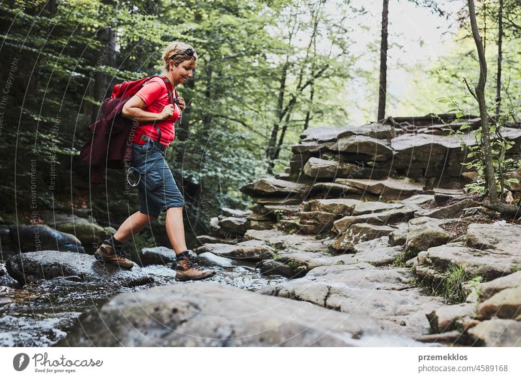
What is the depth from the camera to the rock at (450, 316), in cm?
273.4
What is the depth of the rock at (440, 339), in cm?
260.0
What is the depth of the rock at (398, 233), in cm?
566.6
